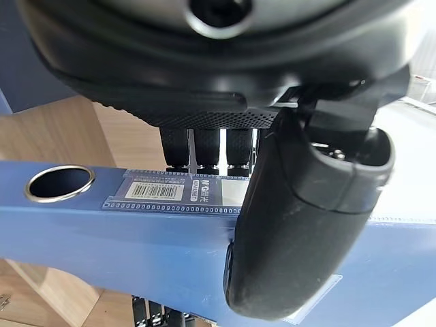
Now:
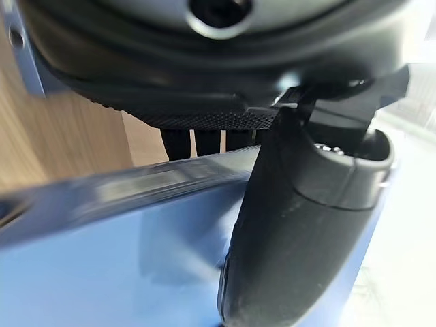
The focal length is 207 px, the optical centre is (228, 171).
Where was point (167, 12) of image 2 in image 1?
on the gripper
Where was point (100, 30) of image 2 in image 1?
on the gripper
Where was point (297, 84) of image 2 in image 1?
on the gripper
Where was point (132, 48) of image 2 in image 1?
on the gripper
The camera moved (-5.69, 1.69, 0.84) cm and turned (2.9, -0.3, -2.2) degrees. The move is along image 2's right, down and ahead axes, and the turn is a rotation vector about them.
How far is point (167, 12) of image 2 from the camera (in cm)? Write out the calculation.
In image 1: it moves with the camera, so can't triangulate
Estimated depth: about 3.9 cm
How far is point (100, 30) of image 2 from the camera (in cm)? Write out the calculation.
In image 1: it moves with the camera, so can't triangulate
Estimated depth: about 4.2 cm
